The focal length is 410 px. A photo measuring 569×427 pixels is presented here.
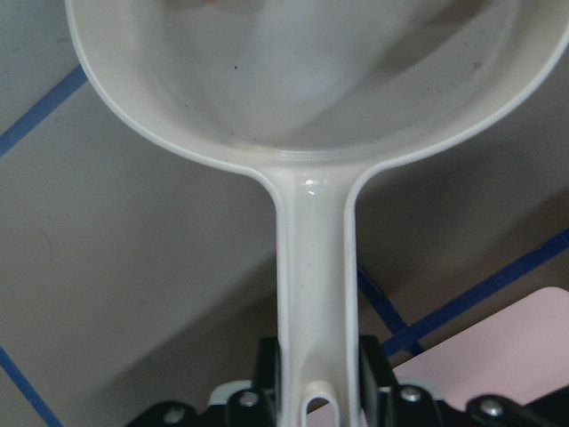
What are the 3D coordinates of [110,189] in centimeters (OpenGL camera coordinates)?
(-10.8, 1.5, -25.5)

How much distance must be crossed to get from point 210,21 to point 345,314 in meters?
0.15

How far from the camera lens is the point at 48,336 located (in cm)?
27.7

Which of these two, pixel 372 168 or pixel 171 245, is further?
pixel 171 245

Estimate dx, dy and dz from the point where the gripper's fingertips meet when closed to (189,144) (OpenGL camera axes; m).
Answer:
(-0.051, 0.086, -0.010)

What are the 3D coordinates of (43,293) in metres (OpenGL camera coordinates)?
(-0.161, -0.053, -0.273)

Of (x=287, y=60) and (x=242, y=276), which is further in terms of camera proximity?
(x=242, y=276)

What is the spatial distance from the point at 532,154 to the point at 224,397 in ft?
0.64

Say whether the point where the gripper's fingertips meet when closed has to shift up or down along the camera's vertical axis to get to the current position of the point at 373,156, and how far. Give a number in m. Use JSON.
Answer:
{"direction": "up", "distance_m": 0.080}

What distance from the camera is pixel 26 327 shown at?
0.28 m

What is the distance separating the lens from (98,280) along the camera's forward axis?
266 mm

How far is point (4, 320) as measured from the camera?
0.921 feet

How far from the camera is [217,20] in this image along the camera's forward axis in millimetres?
201

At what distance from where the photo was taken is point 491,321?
0.23 m

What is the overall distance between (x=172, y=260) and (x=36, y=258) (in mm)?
93

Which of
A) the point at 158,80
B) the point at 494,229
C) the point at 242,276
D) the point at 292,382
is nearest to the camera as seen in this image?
the point at 292,382

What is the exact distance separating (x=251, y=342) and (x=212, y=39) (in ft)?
0.57

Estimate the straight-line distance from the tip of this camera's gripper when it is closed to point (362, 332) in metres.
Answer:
0.09

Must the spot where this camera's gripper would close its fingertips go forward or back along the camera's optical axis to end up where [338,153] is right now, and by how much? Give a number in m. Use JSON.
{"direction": "forward", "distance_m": 0.024}

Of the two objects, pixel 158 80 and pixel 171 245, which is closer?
pixel 158 80

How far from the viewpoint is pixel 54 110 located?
0.826ft

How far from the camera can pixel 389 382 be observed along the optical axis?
122 mm

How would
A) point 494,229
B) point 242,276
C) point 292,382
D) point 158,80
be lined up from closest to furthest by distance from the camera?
point 292,382 → point 158,80 → point 494,229 → point 242,276

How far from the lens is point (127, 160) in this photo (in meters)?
0.25

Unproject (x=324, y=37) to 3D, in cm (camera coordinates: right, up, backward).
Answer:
(1.8, 8.4, -19.8)

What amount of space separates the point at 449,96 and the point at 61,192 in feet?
0.76

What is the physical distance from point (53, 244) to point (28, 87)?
9.8 cm
